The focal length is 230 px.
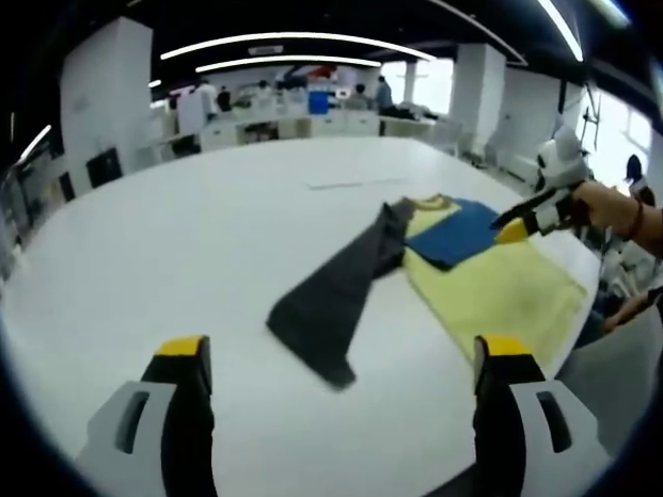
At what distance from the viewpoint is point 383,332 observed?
9.17 inches

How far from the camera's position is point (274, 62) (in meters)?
4.21

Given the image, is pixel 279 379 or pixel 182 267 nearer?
pixel 279 379

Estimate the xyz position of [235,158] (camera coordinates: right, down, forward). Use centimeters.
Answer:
(-38.5, -35.5, 79.5)

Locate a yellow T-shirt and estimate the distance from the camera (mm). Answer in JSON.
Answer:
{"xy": [503, 298], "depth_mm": 256}

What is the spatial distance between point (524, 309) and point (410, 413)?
9.16 inches

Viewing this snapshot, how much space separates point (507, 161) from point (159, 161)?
18.021 feet

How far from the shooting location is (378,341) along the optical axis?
0.735 feet

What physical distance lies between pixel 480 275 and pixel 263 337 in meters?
0.32

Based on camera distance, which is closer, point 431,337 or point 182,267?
point 431,337

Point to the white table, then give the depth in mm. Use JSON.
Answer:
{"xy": [151, 249], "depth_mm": 339}

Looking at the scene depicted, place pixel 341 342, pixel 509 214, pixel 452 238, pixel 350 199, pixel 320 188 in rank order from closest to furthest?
pixel 341 342 < pixel 509 214 < pixel 452 238 < pixel 350 199 < pixel 320 188

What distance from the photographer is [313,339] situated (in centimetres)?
21.9

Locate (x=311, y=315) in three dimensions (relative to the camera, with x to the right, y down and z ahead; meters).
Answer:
(-0.023, 0.074, 0.243)

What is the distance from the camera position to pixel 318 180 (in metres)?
0.57

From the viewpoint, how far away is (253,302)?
26.4 cm

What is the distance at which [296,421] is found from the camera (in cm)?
15.4

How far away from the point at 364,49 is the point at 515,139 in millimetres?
4185

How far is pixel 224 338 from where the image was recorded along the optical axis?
8.62 inches
